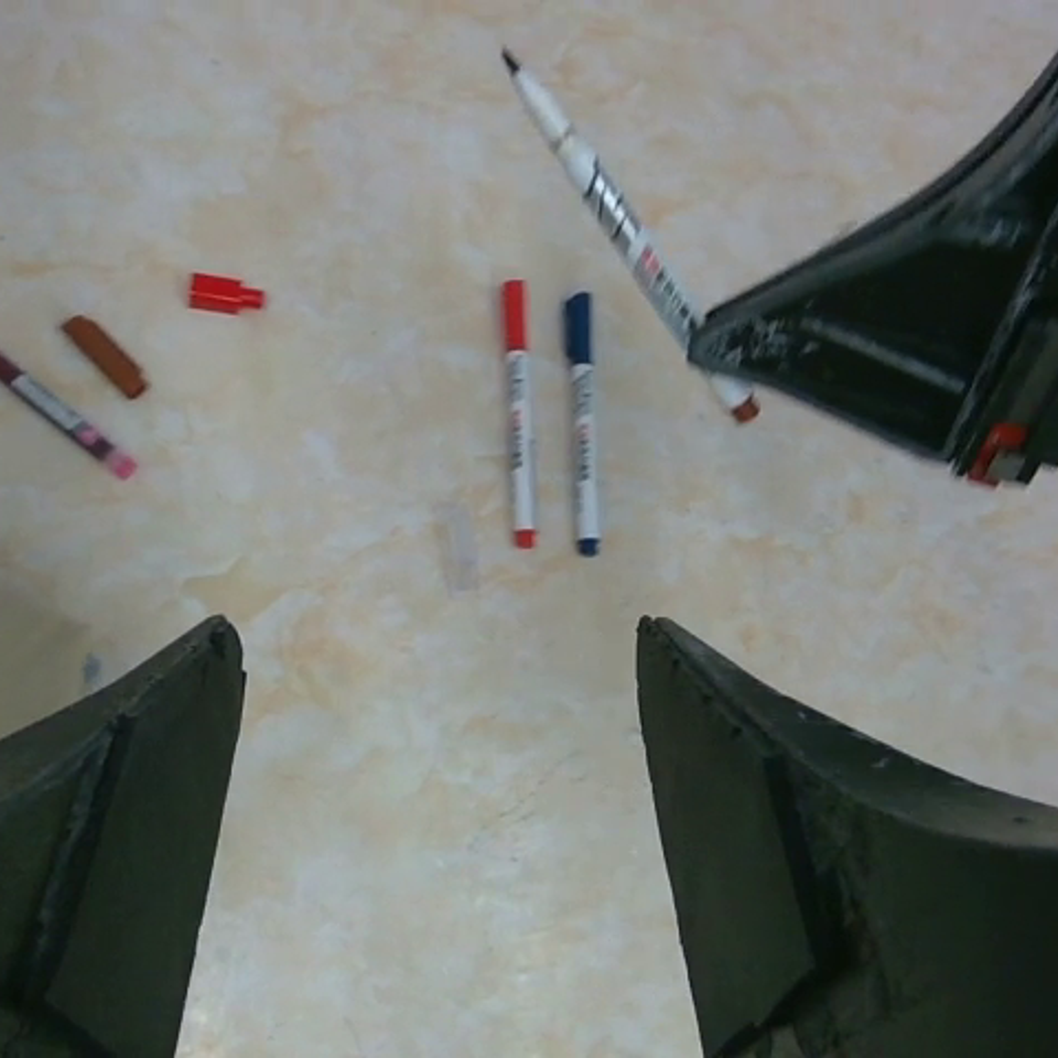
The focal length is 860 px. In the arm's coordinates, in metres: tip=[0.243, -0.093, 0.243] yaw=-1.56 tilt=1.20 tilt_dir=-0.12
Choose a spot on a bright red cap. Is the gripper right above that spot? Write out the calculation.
Bright red cap: pixel (516, 296)
Spot straight below the gripper: (276, 734)
Gap right in the image ≈ 0.105 m
Gap up in the image ≈ 0.217 m
Image right, in the arm's axes = (cos(yaw), sin(yaw)) = (cos(-1.56), sin(-1.56)) = (0.011, -1.000)
Image up, in the arm's axes = (-sin(yaw), cos(yaw)) = (1.000, 0.011)
Move = gap right × image right + gap up × image up = 0.105 × (0.011, -1.000) + 0.217 × (1.000, 0.011) = (0.218, -0.103) m
Goal = tip + move = (0.243, -0.093) + (0.218, -0.103) = (0.461, -0.196) m
Length of the move = √(0.218² + (-0.103)²) = 0.241 m
Lined up (within 0.02 m)? 0.241 ≥ 0.02, so no
